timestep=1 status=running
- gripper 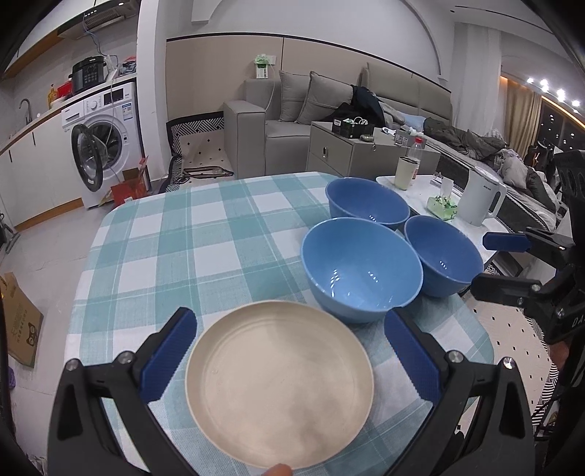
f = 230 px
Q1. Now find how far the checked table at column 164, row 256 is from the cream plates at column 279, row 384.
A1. Approx. 29.7 cm.

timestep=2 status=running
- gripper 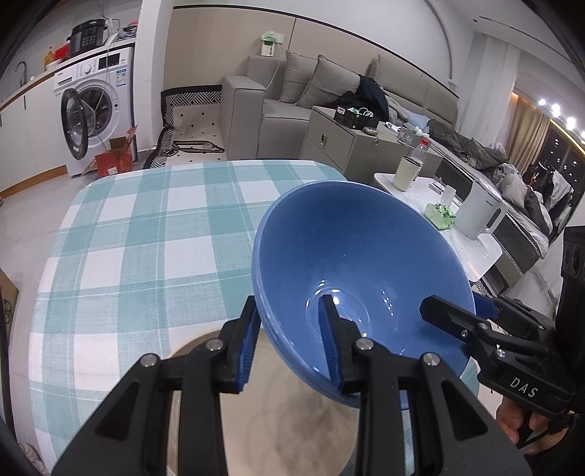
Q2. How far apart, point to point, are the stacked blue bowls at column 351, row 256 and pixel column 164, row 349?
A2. Approx. 23.2 cm.

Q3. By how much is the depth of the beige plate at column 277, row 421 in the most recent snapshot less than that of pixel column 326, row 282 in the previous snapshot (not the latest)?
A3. 14.9 cm.

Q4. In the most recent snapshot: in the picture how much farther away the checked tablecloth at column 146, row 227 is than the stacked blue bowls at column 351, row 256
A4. Approx. 12.9 cm.

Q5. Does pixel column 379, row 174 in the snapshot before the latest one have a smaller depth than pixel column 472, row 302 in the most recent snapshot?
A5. No.

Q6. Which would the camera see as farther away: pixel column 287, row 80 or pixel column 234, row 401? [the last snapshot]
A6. Pixel column 287, row 80.

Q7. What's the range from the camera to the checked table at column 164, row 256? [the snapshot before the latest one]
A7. Approx. 36.7 cm.

